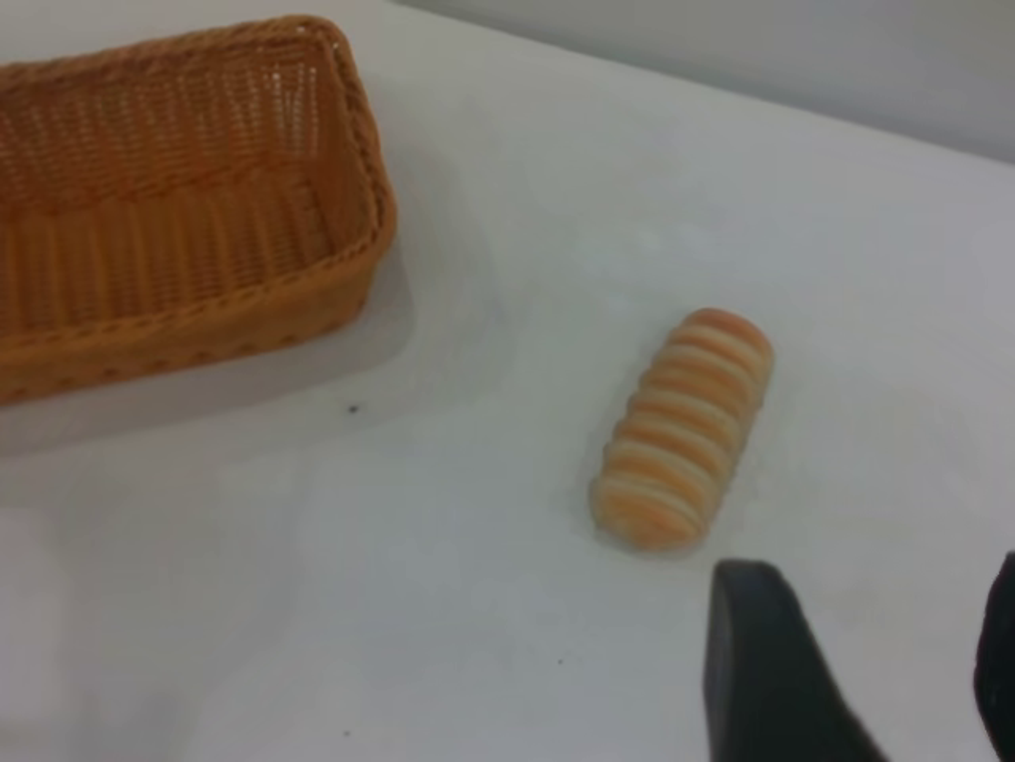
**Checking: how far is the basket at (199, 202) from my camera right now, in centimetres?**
59.9 centimetres

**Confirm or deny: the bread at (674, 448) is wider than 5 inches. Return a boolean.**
false

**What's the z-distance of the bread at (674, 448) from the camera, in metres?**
0.485 metres

